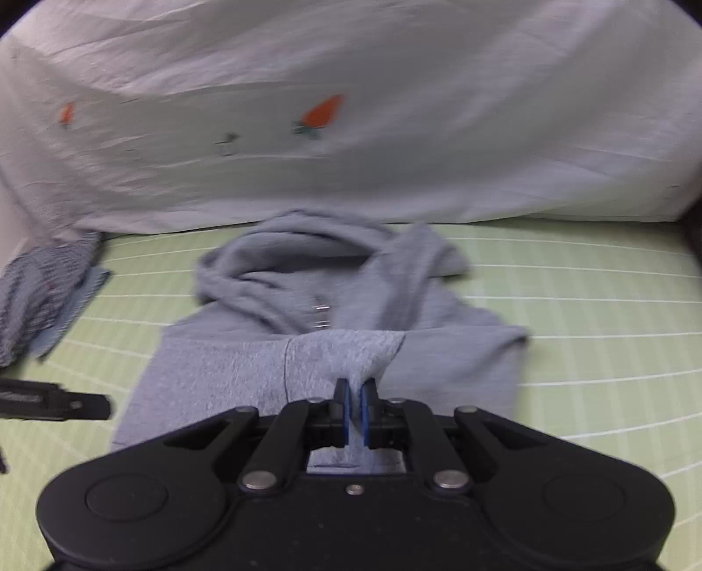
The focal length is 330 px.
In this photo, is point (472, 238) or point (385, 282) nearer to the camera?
point (385, 282)

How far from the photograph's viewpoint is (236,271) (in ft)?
1.075

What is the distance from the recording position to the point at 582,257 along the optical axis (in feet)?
1.009

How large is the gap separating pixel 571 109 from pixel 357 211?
0.924 feet

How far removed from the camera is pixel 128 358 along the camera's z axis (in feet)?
1.002

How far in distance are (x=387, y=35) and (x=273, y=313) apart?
27.7 centimetres

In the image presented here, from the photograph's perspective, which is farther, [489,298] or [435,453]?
[489,298]

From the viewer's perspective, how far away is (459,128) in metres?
0.283

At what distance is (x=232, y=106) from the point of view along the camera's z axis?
29.3cm

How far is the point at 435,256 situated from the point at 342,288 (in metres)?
0.093

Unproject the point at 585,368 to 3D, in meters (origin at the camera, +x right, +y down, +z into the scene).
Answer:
(0.192, 0.054, 0.223)

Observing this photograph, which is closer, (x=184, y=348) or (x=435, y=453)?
(x=435, y=453)

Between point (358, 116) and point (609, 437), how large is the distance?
372mm

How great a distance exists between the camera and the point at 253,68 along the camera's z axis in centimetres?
25.4

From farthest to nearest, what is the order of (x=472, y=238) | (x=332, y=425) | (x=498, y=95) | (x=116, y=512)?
(x=472, y=238) > (x=498, y=95) > (x=332, y=425) > (x=116, y=512)

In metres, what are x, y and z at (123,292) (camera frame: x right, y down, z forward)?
(-0.352, -0.018, 0.395)

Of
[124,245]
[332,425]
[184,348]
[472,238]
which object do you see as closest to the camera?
[332,425]

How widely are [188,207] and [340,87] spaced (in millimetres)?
323

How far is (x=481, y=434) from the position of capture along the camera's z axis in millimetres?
72

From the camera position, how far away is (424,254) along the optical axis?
29.4 cm

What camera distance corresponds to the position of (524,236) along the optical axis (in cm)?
34.3

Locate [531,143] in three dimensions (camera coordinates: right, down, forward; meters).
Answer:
(0.180, -0.167, 0.273)

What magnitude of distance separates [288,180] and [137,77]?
25.5 centimetres
